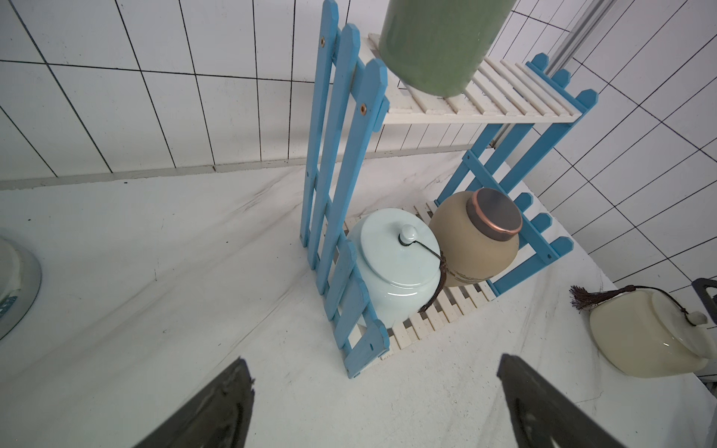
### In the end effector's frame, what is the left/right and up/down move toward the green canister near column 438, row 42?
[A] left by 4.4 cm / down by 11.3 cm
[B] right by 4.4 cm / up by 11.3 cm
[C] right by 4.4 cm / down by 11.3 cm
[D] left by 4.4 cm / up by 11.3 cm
B

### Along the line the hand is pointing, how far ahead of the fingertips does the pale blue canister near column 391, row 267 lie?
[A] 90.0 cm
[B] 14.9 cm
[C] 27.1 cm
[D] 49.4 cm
B

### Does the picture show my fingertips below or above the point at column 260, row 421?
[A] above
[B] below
A

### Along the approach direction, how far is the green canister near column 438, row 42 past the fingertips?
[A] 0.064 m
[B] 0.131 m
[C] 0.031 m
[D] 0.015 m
B

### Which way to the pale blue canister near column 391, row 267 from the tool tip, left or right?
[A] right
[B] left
A

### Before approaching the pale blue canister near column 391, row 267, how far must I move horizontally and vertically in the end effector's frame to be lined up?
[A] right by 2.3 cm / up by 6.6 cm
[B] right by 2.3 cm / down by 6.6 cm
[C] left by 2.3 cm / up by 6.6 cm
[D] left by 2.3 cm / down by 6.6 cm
B

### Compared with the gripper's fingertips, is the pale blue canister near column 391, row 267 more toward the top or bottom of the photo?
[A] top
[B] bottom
A

